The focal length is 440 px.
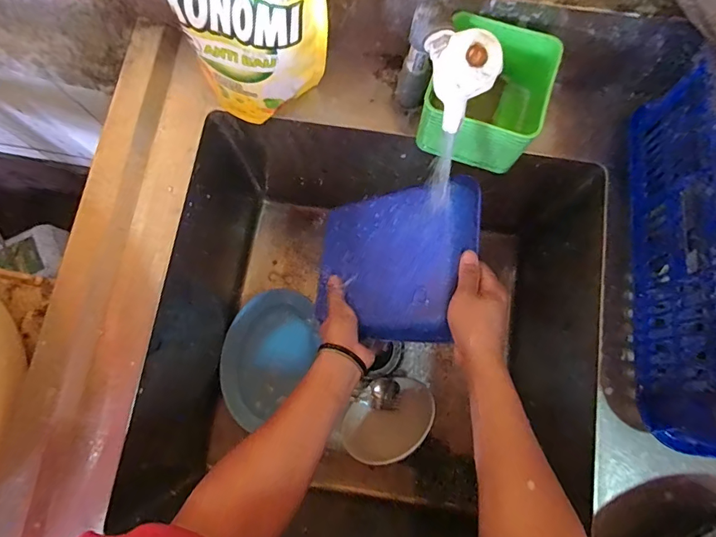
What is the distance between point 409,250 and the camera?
0.537 metres

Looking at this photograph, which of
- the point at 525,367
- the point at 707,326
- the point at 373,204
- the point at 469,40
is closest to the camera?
the point at 469,40

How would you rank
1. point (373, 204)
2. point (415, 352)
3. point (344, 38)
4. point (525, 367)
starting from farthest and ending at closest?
point (415, 352)
point (525, 367)
point (373, 204)
point (344, 38)

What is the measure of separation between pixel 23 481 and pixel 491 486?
46.0 centimetres

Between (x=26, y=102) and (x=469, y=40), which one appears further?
(x=26, y=102)

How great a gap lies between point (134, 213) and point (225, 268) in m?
0.226

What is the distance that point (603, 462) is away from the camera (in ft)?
1.514

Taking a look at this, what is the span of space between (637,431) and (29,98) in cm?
110.7

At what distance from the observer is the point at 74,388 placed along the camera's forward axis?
1.543 ft

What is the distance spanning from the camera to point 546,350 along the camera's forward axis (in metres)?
0.633

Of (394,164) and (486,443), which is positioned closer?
(486,443)

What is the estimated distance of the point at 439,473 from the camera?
72.2 cm

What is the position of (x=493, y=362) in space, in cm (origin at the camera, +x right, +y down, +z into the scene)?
(13.4, 9.4, 43.6)

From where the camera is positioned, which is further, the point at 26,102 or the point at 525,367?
the point at 26,102

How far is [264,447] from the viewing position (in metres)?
0.428

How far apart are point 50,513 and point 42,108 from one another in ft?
2.534

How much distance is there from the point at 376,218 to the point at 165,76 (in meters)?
0.320

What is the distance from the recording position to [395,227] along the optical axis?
56.0 cm

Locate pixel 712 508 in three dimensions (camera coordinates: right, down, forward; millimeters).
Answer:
(339, 230, 420)

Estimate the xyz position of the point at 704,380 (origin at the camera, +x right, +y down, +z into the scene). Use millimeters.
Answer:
(296, 95, 374)

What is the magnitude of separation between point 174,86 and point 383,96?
264 mm

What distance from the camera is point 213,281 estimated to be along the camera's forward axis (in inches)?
26.46

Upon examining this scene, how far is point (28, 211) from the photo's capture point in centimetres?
127.2
